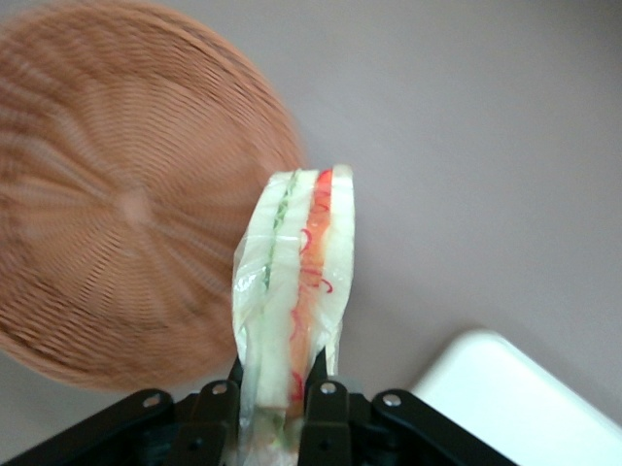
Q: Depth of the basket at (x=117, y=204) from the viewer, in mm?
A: ~321 mm
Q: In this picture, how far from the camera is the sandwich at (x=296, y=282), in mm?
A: ~139 mm
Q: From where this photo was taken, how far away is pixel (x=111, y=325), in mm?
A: ~327 mm
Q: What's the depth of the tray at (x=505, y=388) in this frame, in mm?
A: ~344 mm
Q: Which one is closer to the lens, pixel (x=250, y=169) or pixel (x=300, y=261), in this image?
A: Pixel (x=300, y=261)
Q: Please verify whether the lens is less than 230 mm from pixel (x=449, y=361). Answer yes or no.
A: No
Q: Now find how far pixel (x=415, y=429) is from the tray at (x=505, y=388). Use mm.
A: ~303 mm
